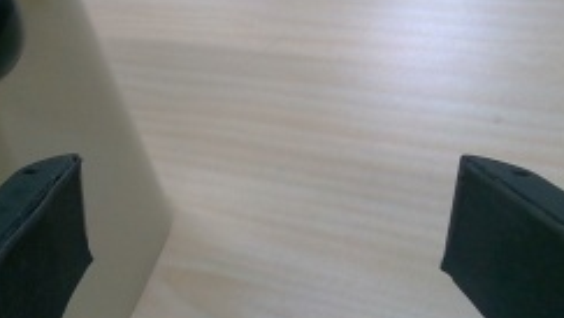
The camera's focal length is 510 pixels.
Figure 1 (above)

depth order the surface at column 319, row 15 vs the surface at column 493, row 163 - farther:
the surface at column 319, row 15
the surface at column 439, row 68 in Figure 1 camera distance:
0.271 meters
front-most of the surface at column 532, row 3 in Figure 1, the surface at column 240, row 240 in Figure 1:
the surface at column 240, row 240 in Figure 1
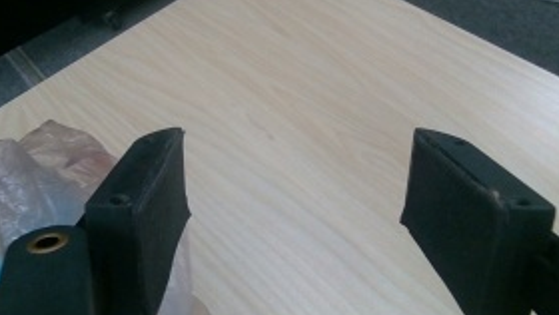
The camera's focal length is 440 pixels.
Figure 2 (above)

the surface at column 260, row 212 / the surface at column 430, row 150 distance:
0.225 meters
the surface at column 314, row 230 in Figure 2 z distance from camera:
0.301 meters
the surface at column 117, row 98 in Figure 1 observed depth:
0.177 meters
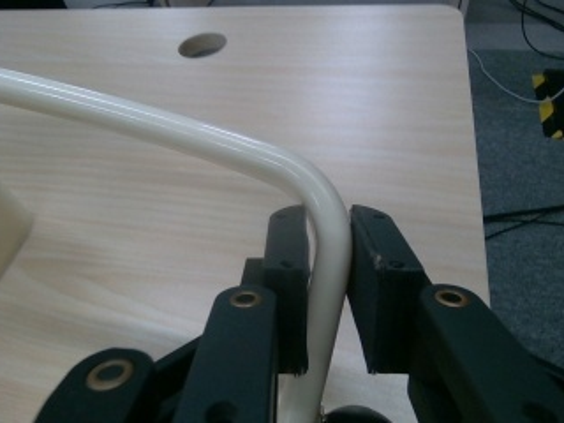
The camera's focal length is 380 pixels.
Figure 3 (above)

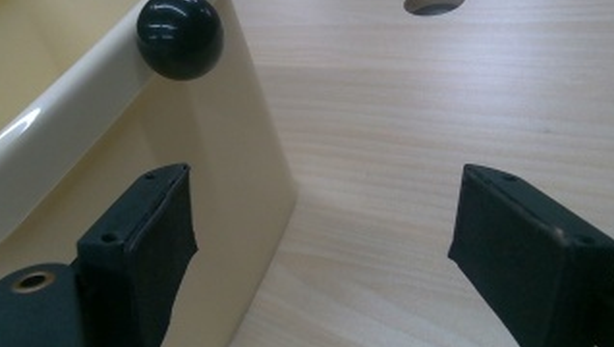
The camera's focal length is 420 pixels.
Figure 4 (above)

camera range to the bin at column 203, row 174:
0.170 meters
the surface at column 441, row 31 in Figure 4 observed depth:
0.325 meters
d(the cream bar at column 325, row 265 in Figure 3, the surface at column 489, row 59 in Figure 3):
1.639 meters
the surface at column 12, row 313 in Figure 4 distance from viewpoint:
0.055 meters
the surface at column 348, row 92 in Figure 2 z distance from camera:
0.365 meters
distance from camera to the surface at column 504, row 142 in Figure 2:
0.332 meters
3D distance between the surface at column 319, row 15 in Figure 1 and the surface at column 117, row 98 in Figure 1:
0.177 meters
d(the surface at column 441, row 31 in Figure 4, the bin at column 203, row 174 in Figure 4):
0.239 meters
